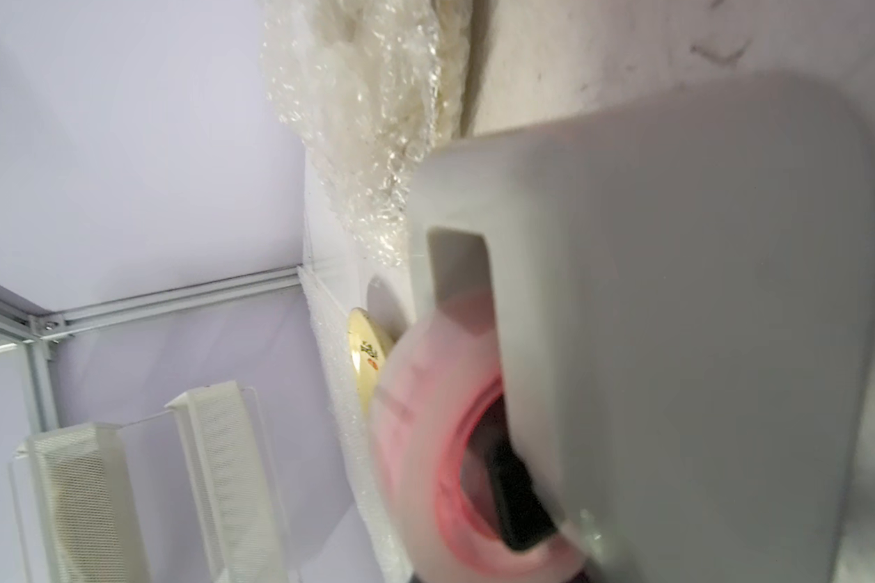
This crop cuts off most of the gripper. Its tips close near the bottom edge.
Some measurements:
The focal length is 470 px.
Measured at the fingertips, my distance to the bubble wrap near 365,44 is 5.5 in.
